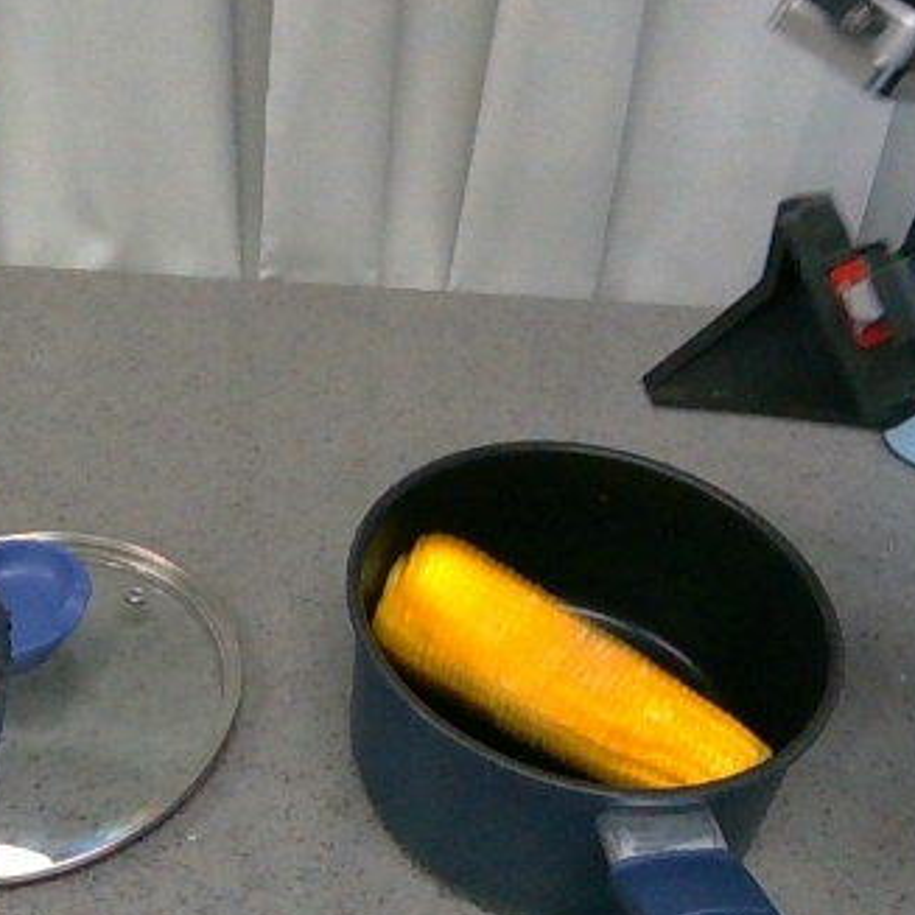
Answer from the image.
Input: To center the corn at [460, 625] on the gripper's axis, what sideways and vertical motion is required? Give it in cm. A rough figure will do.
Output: right by 2 cm, then down by 19 cm
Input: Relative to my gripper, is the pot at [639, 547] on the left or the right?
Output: right
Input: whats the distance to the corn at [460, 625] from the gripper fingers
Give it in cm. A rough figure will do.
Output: 29 cm
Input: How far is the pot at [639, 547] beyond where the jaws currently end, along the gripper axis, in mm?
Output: 288 mm
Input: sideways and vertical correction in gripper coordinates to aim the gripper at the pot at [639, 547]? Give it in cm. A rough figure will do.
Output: right by 10 cm, then down by 21 cm
